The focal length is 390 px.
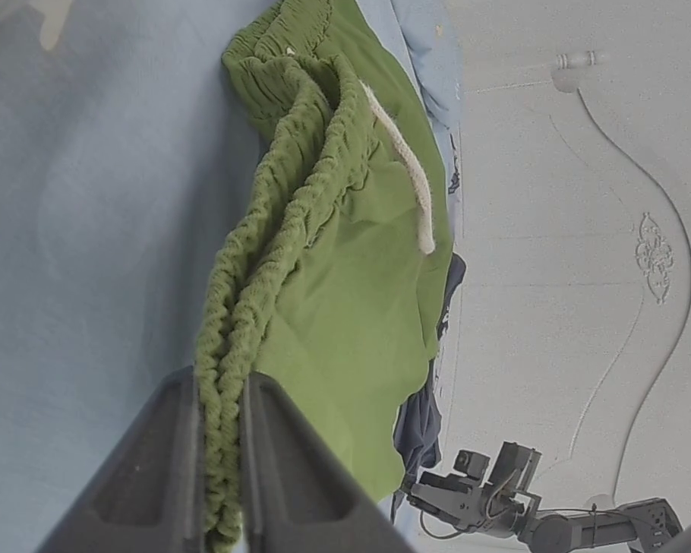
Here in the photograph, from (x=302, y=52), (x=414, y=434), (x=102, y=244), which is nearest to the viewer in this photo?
(x=102, y=244)

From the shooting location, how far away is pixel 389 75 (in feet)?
0.74

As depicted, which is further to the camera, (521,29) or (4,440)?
(521,29)

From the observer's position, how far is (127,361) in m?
0.12

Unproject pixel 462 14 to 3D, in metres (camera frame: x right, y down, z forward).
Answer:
(0.595, -1.107, 1.536)

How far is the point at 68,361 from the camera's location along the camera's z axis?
99mm

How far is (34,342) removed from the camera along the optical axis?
0.09 metres

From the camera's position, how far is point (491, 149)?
3.916ft

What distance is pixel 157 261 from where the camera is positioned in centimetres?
13.0

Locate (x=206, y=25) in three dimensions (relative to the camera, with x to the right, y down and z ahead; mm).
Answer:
(-56, -109, 140)

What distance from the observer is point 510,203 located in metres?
1.12

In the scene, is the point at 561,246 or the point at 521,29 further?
the point at 521,29

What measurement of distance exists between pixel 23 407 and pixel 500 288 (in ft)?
3.53

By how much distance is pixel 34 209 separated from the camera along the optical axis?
8.2 cm

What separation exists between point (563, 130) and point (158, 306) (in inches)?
51.67

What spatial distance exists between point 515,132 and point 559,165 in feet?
0.58

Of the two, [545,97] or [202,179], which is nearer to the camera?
[202,179]

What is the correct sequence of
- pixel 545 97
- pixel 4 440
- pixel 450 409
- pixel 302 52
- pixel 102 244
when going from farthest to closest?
pixel 545 97, pixel 450 409, pixel 302 52, pixel 102 244, pixel 4 440

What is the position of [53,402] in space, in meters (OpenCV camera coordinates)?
(-0.081, 0.042, 0.095)

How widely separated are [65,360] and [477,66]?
1.55 metres

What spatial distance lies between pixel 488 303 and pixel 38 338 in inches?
41.67

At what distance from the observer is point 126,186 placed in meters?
0.11

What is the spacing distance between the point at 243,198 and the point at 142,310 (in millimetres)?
76
